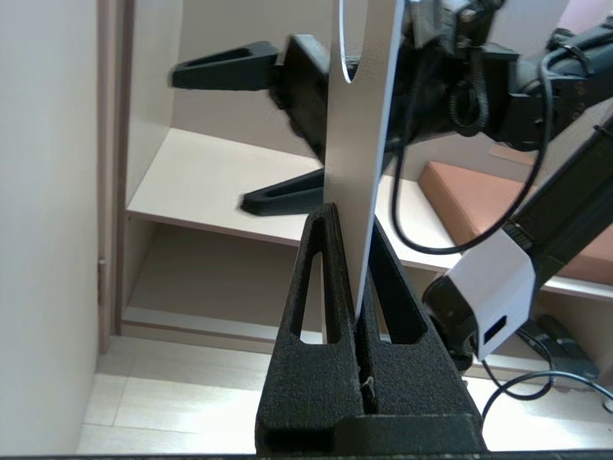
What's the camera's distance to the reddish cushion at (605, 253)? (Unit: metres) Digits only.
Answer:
1.09
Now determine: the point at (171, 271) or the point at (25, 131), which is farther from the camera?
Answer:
point at (171, 271)
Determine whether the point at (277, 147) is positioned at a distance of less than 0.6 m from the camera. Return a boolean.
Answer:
False
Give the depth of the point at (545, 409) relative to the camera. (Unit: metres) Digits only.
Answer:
1.25
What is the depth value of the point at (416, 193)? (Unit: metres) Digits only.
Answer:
1.25
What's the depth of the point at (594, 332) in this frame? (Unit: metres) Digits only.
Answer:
1.30
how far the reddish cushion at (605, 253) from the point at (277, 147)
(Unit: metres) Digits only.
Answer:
0.93
